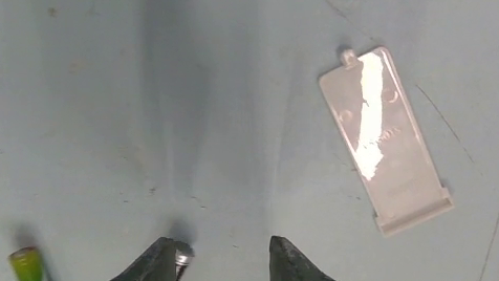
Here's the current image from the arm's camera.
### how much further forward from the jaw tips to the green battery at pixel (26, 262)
5 mm

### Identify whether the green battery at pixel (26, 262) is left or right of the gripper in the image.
Left

